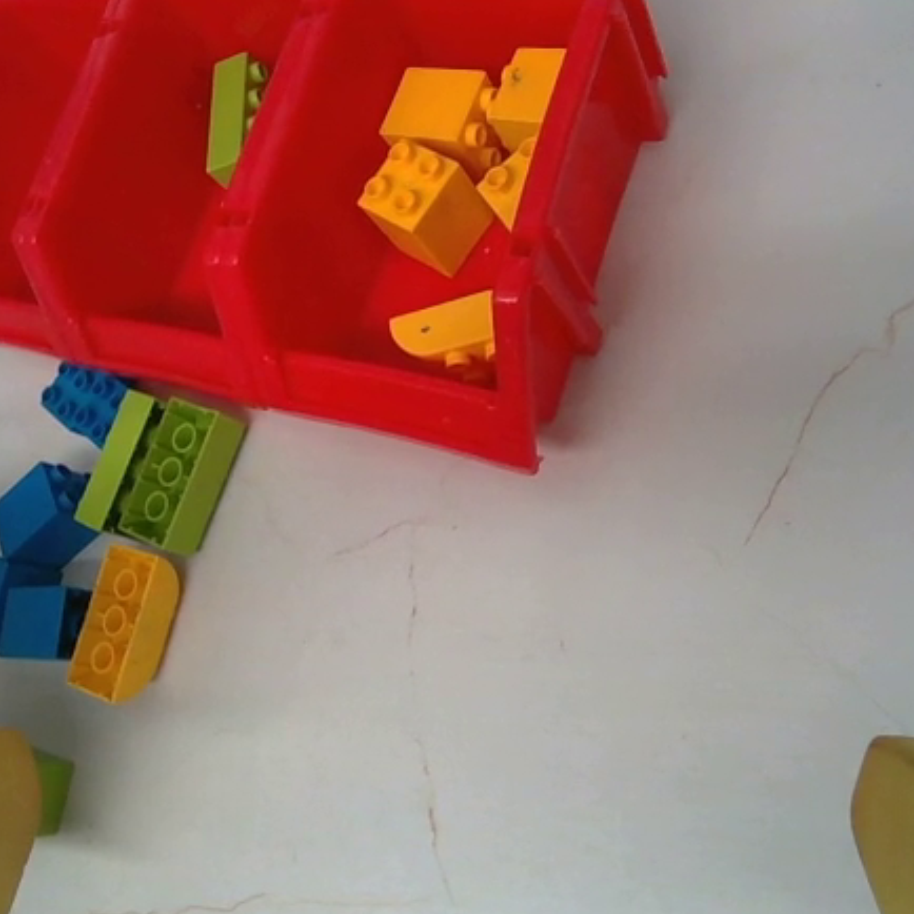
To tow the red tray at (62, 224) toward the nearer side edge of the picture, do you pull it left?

Yes

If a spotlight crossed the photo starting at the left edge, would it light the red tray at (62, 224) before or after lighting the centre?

Before

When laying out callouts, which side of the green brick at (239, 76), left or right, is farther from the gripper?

Left

